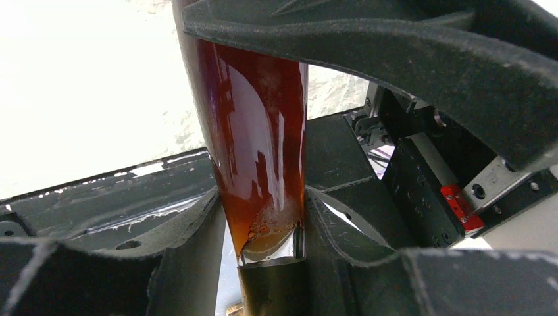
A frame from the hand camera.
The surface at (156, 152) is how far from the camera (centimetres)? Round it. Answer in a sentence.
The surface at (156, 152) has a depth from the camera of 30 centimetres.
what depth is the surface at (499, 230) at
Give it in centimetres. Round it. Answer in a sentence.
The camera is separated from the surface at (499, 230) by 11 centimetres.
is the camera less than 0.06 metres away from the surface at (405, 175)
No.
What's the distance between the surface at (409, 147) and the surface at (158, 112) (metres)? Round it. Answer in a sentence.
A straight line from the surface at (409, 147) to the surface at (158, 112) would be 0.24 metres long.
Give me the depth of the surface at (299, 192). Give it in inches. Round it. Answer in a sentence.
The range from the camera to the surface at (299, 192) is 5 inches.
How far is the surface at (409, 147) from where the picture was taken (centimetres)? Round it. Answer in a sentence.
The surface at (409, 147) lies at roughly 13 centimetres from the camera.
